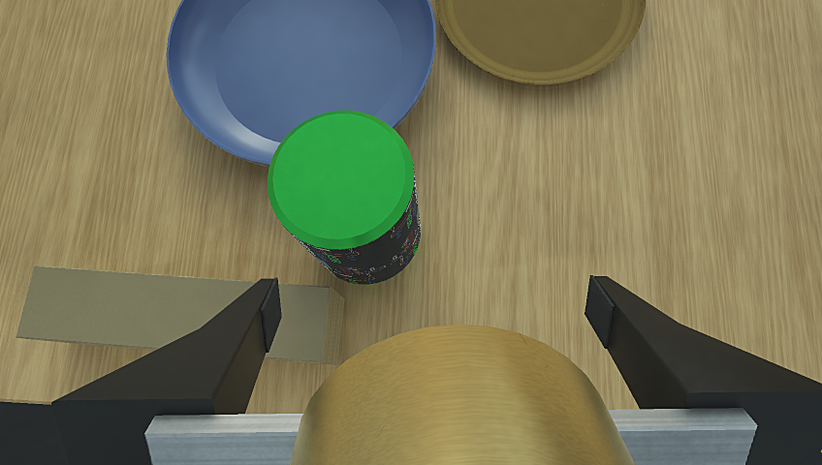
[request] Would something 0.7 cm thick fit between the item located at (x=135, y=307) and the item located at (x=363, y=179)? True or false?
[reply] true
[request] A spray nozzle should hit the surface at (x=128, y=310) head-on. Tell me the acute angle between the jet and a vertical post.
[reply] about 0°
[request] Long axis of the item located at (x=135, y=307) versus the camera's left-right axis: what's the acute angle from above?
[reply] about 5°
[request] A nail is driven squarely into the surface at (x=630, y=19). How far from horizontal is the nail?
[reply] about 67°
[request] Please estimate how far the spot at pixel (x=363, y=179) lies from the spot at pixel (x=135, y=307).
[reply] about 16.1 cm
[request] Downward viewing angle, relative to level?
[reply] about 75°
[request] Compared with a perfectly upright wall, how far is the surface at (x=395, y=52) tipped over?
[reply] about 90°
